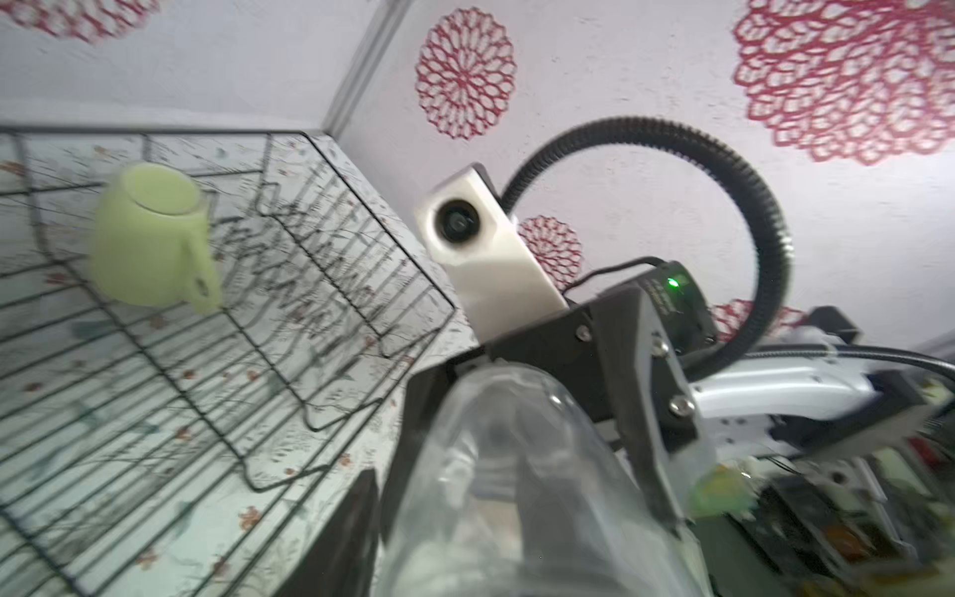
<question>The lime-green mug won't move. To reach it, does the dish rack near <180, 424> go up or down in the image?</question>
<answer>up</answer>
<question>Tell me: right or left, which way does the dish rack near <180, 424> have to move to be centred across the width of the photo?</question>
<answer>right</answer>
